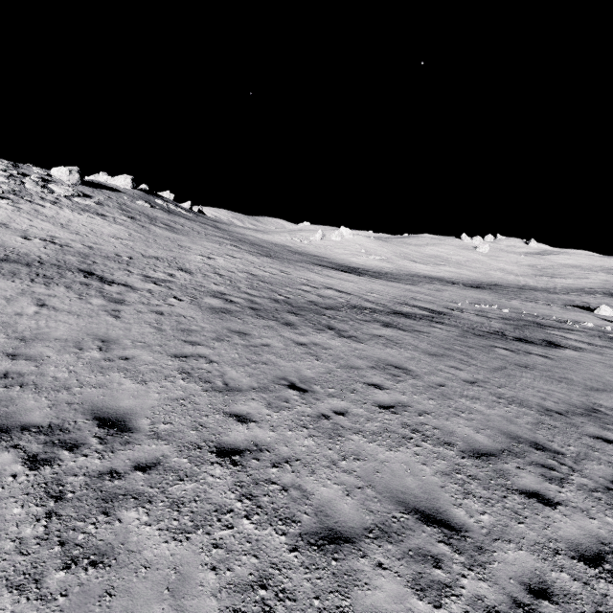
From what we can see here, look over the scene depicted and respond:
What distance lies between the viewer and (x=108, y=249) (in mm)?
21094

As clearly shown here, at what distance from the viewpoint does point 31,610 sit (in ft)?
10.0

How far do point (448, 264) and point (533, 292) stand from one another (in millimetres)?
23946

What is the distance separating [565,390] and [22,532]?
1434 centimetres

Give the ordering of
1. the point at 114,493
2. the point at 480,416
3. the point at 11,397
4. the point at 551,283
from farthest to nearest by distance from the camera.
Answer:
the point at 551,283 → the point at 480,416 → the point at 11,397 → the point at 114,493

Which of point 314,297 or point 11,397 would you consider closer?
point 11,397

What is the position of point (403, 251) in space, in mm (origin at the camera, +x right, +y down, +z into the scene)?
(22857, -12949, 72062)

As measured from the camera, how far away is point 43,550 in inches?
141

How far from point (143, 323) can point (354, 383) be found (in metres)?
7.54

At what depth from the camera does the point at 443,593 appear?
379 centimetres

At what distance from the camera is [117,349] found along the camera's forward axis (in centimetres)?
862

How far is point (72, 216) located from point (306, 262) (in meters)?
22.7

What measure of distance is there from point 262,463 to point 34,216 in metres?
30.4

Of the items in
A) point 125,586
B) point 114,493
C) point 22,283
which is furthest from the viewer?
point 22,283

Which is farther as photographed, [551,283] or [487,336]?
[551,283]

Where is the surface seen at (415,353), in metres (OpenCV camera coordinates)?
(4.23, 1.85, 11.94)

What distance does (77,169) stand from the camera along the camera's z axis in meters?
41.0

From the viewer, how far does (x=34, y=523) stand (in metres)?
3.86

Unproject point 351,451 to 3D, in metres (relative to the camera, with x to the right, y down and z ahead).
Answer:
(0.88, 2.85, 6.02)

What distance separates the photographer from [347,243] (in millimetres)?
66875

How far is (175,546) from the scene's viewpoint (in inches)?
151

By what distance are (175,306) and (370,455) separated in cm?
1017

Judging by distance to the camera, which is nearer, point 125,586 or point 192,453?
point 125,586
